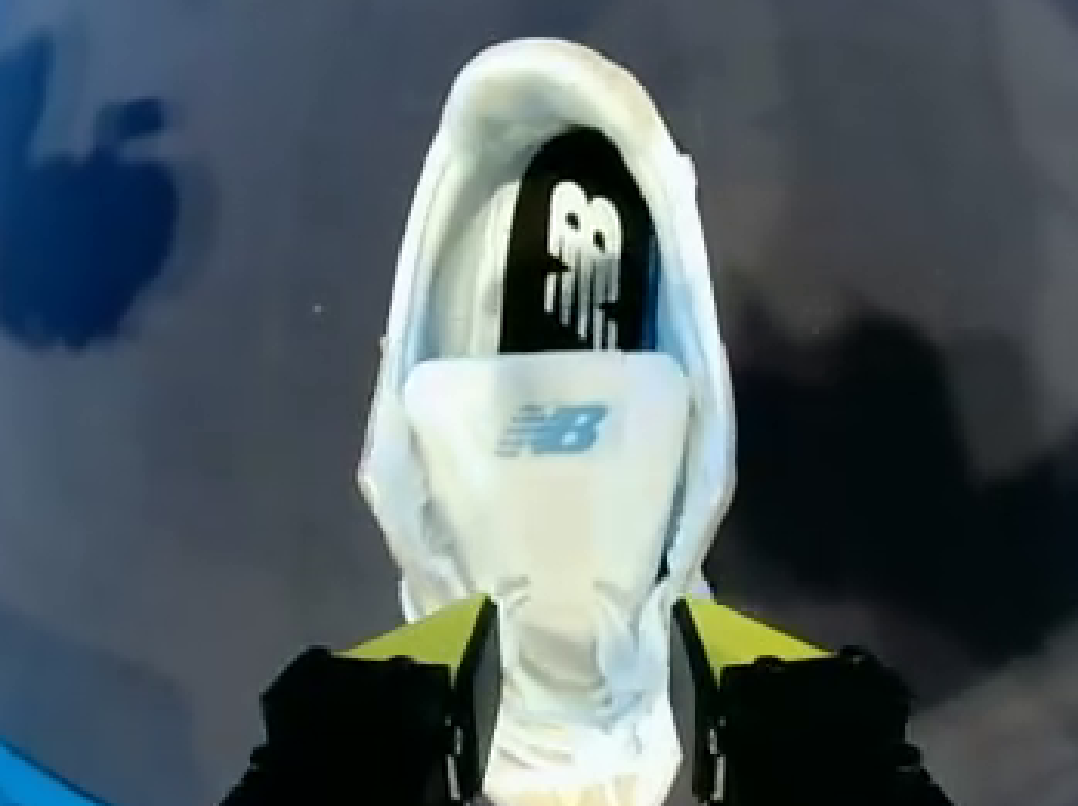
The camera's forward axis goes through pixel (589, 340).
Determine the 3D coordinates of the black insole in the camera frame, defined as x forward, y right, z down, and express them in meters.
0.218, -0.002, -0.039
Tell me the x, y and z of the soft white tongue as seen from the camera, in meters, with x forward, y right, z down.
0.169, -0.010, 0.026
